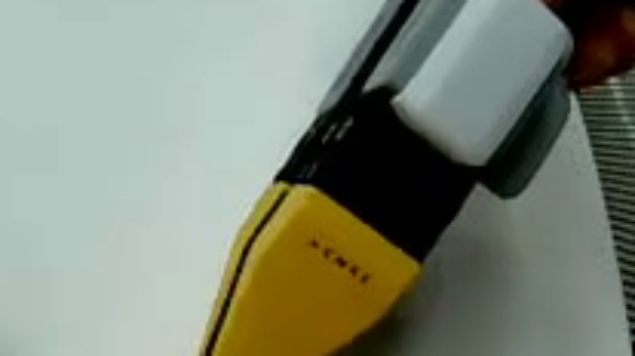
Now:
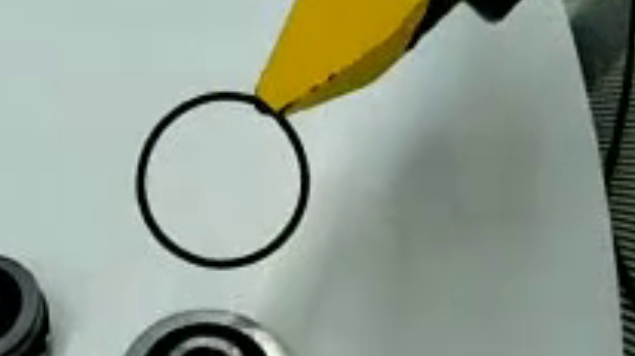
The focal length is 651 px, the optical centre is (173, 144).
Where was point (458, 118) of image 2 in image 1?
hidden
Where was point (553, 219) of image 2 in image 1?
[540, 244]
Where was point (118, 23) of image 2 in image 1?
[49, 23]
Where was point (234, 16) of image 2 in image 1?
[177, 12]
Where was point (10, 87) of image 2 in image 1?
out of view
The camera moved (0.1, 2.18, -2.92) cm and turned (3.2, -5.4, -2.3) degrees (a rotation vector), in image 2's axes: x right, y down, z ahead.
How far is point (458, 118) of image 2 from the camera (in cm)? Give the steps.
In image 1: hidden, so can't triangulate
Depth by eye: about 25.8 cm
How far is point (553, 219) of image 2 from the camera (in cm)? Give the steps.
In image 1: (540, 244)
Lens distortion: too large to triangulate
Depth by eye: about 20.7 cm
